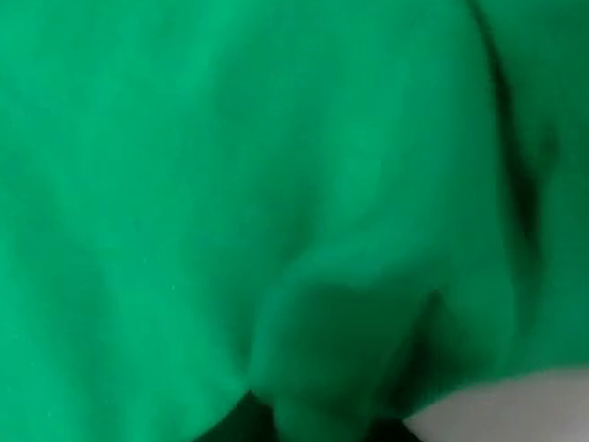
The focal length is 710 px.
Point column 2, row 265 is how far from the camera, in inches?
6.8 inches or so.
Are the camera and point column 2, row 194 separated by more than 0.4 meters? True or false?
False.
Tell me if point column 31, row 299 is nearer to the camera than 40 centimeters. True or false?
True.
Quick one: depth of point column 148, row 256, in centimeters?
Close to 15.0 centimeters.
